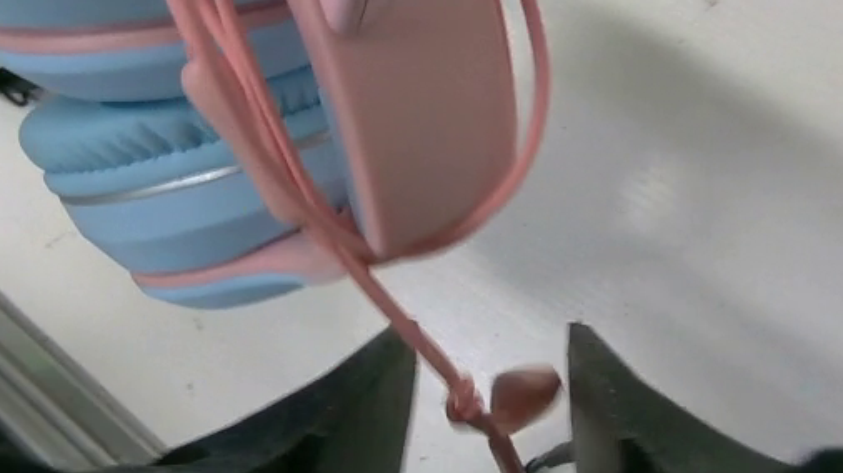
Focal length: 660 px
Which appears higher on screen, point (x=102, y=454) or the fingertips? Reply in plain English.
The fingertips are higher in the image.

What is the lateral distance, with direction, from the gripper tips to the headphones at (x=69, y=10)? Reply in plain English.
I need to move sideways to line up with the headphones at (x=69, y=10), and the move is 66 millimetres to the left.

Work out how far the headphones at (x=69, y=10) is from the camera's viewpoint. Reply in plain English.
The headphones at (x=69, y=10) sits 104 millimetres from the camera.

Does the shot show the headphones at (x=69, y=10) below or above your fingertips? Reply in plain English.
In the shot, the headphones at (x=69, y=10) is above the fingertips.

